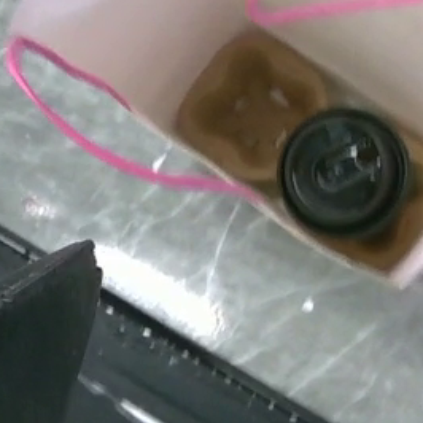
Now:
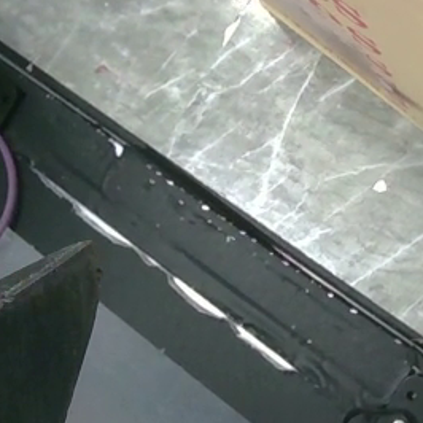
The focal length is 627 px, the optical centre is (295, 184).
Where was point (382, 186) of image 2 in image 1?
[309, 306]
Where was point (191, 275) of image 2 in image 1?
[138, 398]
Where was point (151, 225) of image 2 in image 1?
[93, 352]
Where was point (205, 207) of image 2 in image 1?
[146, 333]
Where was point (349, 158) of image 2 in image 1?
[278, 282]
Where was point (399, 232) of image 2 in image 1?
[328, 346]
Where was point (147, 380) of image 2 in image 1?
out of view
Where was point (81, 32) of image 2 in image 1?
[3, 163]
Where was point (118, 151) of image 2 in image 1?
hidden
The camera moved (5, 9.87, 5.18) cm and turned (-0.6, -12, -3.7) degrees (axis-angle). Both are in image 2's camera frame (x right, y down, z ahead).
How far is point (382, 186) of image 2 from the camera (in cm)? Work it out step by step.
In image 1: (309, 306)
Lens distortion: small
Corrected for the turn = (309, 306) rotated by (0.6, 12, 3.7) degrees = (435, 307)
Disparity in y = 307 - 186 = 121 px
Pixels from centre = 307 - 184 = 123 px
Depth = (focal length · move down - pixels from centre · move ahead) / disparity = (627 · 9.87 - 123 · 5.18) / 121 = (6188.49 - 637.14) / 121 = 5551.35 / 121 = 45.9 cm
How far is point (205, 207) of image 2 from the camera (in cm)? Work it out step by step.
In image 1: (146, 333)
Lens distortion: small
Corrected for the turn = (146, 333) rotated by (0.6, 12, 3.7) degrees = (271, 317)
Disparity in y = 317 - 207 = 110 px
Pixels from centre = 317 - 184 = 133 px
Depth = (focal length · move down - pixels from centre · move ahead) / disparity = (627 · 9.87 - 133 · 5.18) / 110 = (6188.49 - 688.94) / 110 = 5499.55 / 110 = 50.0 cm
